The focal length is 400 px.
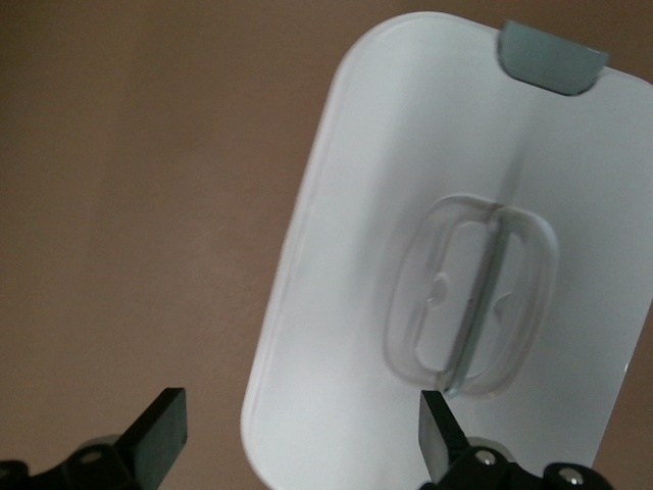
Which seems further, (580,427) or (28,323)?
(28,323)

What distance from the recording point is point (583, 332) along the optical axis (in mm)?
261

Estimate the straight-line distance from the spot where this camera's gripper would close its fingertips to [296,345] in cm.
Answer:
8.3

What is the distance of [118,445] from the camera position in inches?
4.49

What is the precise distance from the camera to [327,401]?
25.3cm

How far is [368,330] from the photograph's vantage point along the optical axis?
0.25 meters

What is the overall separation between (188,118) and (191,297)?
173 millimetres

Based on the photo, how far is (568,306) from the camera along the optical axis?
259mm

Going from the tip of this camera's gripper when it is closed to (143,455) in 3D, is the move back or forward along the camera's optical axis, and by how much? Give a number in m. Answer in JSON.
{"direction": "back", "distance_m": 0.048}

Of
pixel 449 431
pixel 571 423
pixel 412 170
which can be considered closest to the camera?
pixel 449 431

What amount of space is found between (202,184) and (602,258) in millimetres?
333

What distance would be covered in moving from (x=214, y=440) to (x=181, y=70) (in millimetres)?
368

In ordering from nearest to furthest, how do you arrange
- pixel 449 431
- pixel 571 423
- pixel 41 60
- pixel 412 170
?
pixel 449 431, pixel 412 170, pixel 571 423, pixel 41 60

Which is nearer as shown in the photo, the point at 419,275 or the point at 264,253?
the point at 419,275

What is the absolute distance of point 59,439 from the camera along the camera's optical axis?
1.313ft

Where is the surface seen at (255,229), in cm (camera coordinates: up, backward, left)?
(2.0, -38.7, 7.2)

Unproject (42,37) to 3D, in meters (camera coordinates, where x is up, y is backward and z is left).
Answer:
(0.196, -0.362, 0.265)

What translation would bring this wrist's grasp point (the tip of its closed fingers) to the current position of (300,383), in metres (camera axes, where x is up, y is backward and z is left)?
(-0.022, -0.086, 0.008)

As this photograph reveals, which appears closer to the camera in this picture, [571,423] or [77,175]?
[571,423]

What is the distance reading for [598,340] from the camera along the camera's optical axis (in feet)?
0.86

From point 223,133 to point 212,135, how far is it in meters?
0.01

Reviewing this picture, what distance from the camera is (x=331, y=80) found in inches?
14.81

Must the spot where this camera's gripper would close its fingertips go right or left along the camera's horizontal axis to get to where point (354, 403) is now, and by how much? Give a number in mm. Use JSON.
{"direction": "right", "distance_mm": 26}

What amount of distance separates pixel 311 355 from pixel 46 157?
1.067 ft

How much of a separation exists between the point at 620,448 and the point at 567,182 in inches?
13.66

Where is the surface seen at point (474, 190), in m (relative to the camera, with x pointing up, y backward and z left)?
(0.037, -0.249, -0.092)

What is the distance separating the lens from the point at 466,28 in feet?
0.78
